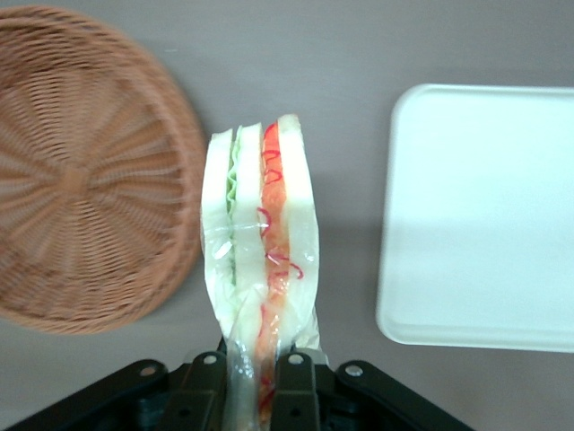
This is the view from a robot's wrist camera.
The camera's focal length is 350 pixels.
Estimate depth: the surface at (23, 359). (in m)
0.41 m.
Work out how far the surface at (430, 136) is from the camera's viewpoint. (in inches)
13 in.
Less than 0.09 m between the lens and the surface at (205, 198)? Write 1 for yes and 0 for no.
0
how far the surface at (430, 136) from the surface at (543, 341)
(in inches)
10 in.
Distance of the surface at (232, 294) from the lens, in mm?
126 mm.
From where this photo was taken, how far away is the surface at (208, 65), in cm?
34 cm.
